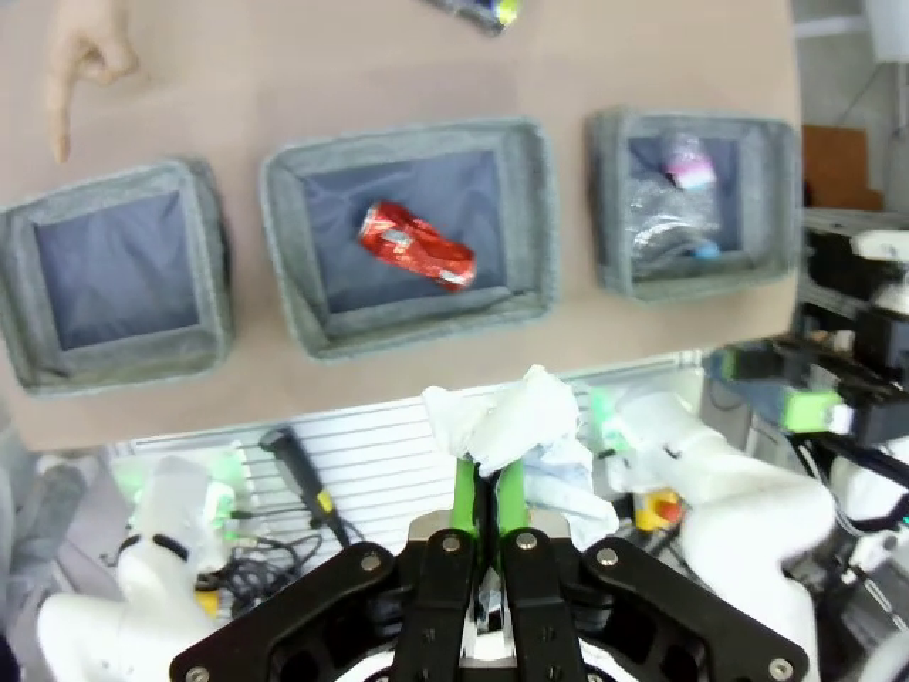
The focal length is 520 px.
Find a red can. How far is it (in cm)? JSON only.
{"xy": [402, 240], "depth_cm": 51.9}
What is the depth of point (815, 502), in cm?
54.0
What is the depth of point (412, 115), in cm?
52.1
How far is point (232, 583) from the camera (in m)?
0.838
